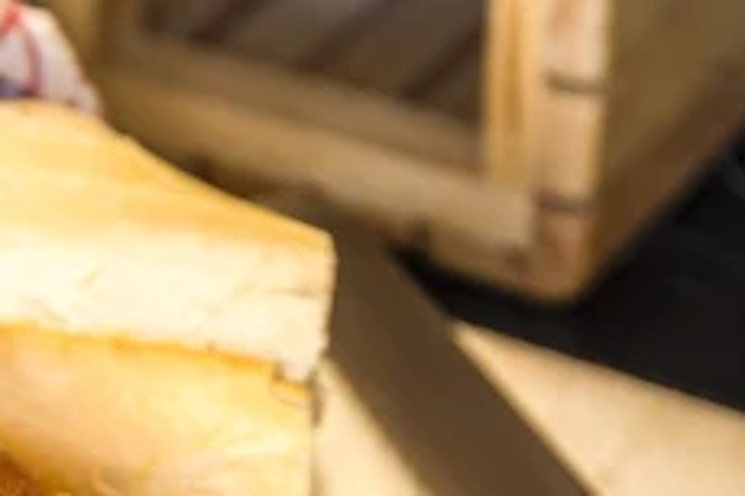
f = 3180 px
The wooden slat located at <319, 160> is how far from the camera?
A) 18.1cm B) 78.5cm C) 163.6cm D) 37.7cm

B

